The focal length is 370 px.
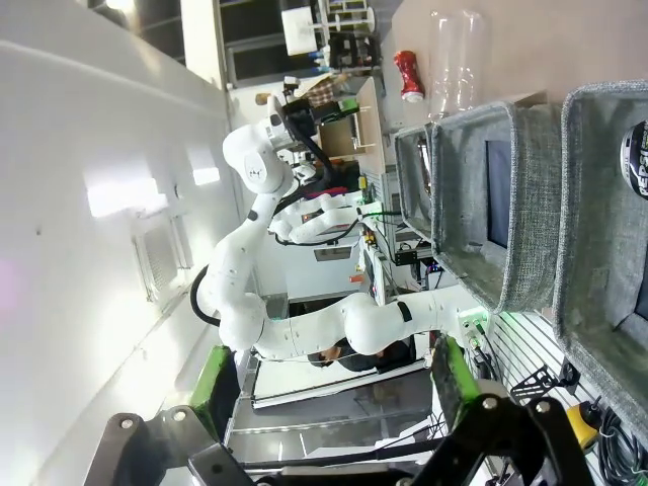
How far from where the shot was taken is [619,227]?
0.832 ft

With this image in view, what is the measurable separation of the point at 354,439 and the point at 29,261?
315.8 cm

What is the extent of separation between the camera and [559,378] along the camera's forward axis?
57.2cm

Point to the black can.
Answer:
(636, 154)

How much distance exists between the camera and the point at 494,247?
0.543 metres

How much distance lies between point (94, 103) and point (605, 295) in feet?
9.346

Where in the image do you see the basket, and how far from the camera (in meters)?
[587,232], 0.259 meters

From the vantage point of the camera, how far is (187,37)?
4.244 meters

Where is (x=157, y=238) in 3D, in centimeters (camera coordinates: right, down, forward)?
(-139.0, -8.7, 285.7)

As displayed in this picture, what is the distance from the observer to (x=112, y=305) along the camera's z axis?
2129 mm

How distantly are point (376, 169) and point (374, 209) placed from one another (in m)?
0.248

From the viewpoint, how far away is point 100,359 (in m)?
1.889

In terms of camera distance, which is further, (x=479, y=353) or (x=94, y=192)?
(x=94, y=192)

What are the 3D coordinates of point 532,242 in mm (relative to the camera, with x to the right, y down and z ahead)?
(200, -6, 312)

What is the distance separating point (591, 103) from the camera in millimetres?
210

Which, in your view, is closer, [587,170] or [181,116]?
[587,170]

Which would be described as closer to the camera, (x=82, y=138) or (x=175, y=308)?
(x=82, y=138)

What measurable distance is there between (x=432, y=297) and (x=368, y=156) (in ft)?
5.152

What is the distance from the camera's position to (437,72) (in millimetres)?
680
